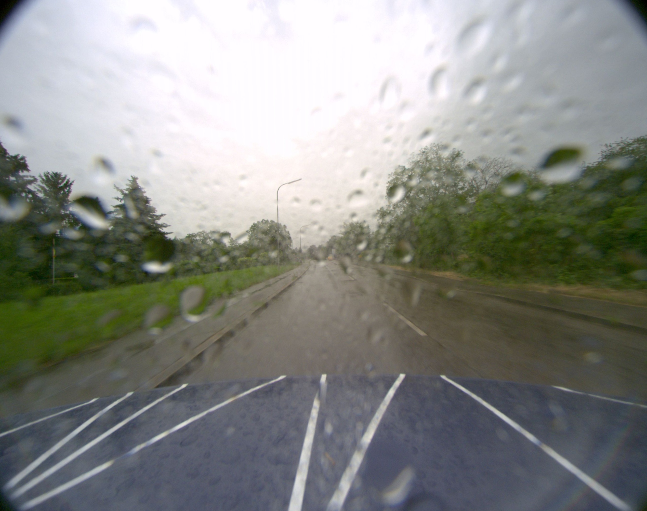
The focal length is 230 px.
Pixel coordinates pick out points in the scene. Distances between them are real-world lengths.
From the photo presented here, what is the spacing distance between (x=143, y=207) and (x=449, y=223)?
2495cm

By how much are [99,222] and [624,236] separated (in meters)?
29.5

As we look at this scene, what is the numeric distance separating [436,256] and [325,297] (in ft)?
45.7

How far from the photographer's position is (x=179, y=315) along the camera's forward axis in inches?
238

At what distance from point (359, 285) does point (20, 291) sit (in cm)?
1838

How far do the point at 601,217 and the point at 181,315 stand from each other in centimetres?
4982

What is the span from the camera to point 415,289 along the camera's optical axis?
10.5 m

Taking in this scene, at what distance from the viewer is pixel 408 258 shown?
24955 millimetres

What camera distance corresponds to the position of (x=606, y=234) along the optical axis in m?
7.56

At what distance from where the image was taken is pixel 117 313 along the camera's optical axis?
214 inches

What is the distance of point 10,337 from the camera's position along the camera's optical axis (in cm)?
432

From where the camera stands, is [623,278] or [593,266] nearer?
[623,278]

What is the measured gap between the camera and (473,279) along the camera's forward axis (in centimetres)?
1302

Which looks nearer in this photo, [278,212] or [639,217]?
[639,217]

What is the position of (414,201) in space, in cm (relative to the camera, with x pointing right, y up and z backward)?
(1548, 917, -3932)

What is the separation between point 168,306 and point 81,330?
5.40 feet

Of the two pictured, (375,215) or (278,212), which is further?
(375,215)

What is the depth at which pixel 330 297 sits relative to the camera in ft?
30.3

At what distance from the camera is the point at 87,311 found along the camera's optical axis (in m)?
5.92

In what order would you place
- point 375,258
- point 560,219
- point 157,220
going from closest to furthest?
1. point 560,219
2. point 157,220
3. point 375,258

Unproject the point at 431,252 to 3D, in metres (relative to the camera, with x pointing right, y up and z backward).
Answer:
(9.31, 0.29, -19.92)

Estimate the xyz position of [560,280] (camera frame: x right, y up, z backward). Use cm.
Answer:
(892, -93, -867)

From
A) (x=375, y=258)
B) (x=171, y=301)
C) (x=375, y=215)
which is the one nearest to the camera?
(x=171, y=301)
